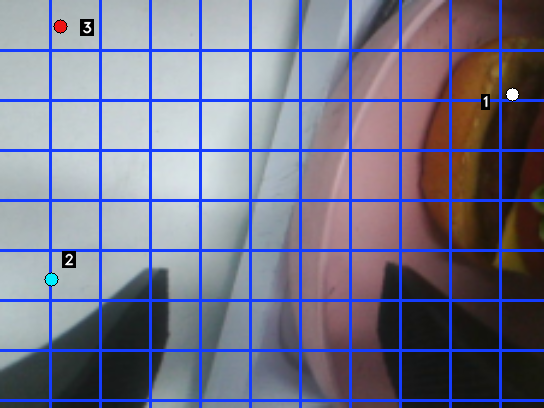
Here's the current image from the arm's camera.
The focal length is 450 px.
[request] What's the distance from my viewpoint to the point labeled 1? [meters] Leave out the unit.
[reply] 0.201
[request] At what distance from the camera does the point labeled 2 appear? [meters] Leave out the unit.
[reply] 0.192
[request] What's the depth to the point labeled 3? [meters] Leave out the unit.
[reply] 0.171
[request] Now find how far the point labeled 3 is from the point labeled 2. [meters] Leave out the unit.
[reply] 0.101
